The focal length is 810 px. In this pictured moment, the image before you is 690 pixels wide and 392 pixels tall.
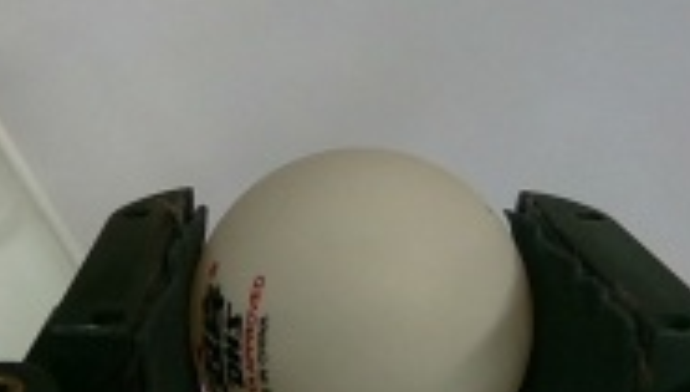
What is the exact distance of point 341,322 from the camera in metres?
0.07

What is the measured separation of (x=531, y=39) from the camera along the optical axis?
1.070 ft

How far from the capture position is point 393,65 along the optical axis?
1.035 feet

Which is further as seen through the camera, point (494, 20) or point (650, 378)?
point (494, 20)

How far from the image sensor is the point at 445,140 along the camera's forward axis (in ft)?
0.99

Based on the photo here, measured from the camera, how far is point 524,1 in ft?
1.09

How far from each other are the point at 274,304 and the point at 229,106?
0.24m

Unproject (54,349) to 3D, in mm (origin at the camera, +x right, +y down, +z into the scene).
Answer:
(-26, 14, 70)

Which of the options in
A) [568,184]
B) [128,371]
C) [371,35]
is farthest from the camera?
[371,35]

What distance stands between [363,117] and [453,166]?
0.04 metres

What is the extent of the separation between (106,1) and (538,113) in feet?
0.57

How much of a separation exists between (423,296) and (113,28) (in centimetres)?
27.1

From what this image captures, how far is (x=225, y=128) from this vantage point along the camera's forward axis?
11.72 inches

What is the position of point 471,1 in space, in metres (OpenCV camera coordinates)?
(0.050, -0.077, 0.332)

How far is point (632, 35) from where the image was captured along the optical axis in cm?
33.1

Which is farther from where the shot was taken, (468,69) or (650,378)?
(468,69)

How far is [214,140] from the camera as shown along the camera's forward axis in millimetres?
295
